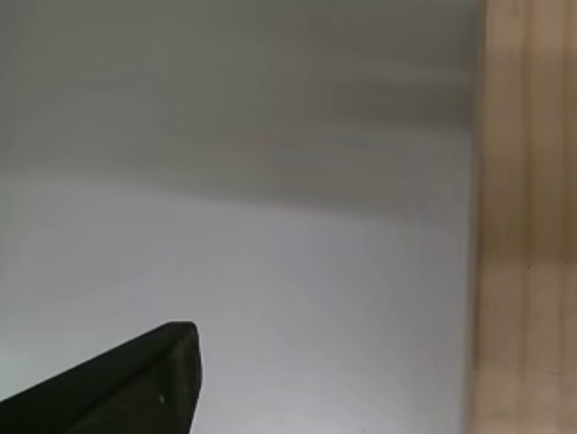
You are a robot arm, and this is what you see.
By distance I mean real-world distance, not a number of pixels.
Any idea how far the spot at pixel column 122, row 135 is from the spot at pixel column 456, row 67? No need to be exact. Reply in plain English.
The distance of the spot at pixel column 122, row 135 from the spot at pixel column 456, row 67 is about 87 mm.

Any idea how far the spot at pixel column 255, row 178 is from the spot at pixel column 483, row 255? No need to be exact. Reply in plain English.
The distance of the spot at pixel column 255, row 178 from the spot at pixel column 483, row 255 is about 104 mm.

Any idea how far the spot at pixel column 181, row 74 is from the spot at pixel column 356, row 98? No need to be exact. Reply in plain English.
The distance of the spot at pixel column 181, row 74 from the spot at pixel column 356, row 98 is about 45 mm.

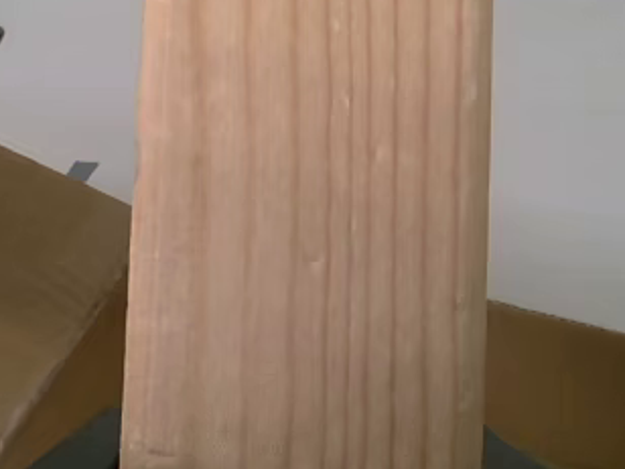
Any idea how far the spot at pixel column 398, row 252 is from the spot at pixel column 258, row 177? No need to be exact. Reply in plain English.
The distance of the spot at pixel column 398, row 252 from the spot at pixel column 258, row 177 is about 15 mm.

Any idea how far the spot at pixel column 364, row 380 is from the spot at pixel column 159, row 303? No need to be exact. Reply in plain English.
The distance of the spot at pixel column 364, row 380 from the spot at pixel column 159, row 303 is about 21 mm.

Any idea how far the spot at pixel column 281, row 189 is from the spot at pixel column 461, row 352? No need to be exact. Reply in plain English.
The distance of the spot at pixel column 281, row 189 from the spot at pixel column 461, row 352 is about 23 mm.

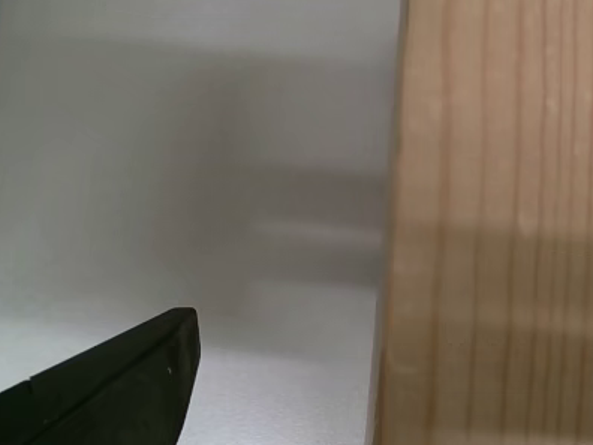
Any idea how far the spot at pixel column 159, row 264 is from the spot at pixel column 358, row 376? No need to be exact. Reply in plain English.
The distance of the spot at pixel column 159, row 264 from the spot at pixel column 358, row 376 is about 65 mm.

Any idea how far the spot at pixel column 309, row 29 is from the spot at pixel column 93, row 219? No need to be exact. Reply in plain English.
The distance of the spot at pixel column 309, row 29 from the spot at pixel column 93, row 219 is about 83 mm.

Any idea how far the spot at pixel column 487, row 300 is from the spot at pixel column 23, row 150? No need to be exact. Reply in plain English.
The distance of the spot at pixel column 487, row 300 from the spot at pixel column 23, row 150 is about 152 mm.

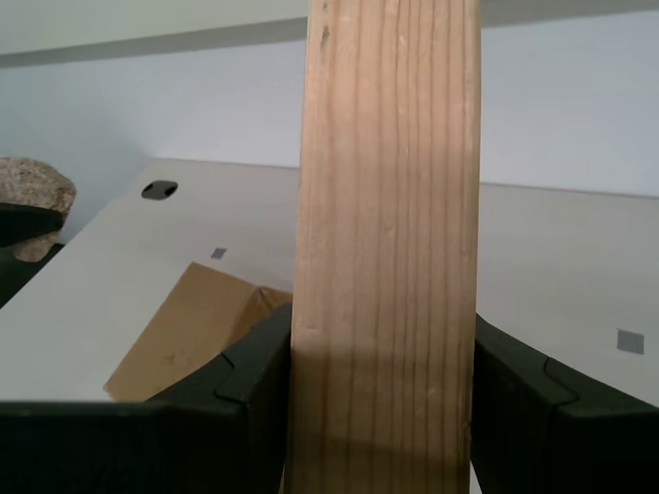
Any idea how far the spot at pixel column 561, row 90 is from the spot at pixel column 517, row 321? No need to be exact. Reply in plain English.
The distance of the spot at pixel column 561, row 90 from the spot at pixel column 517, row 321 is about 293 mm.

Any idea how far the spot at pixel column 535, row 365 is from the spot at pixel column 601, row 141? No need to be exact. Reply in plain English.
The distance of the spot at pixel column 535, row 365 from the spot at pixel column 601, row 141 is about 582 mm.

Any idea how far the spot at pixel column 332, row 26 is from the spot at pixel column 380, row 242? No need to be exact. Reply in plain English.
The distance of the spot at pixel column 332, row 26 from the spot at pixel column 380, row 242 is about 43 mm.

